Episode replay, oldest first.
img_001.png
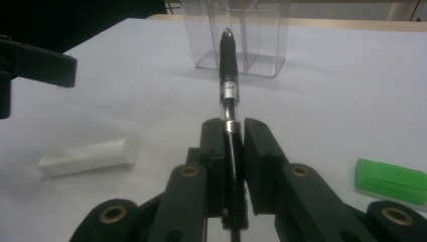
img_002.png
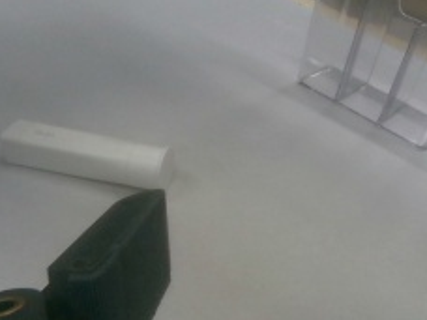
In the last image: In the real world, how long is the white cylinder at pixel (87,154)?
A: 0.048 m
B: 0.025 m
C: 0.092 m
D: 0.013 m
C
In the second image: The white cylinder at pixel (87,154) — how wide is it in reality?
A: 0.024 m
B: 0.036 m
A
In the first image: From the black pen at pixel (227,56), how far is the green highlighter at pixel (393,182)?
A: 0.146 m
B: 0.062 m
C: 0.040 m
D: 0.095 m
A
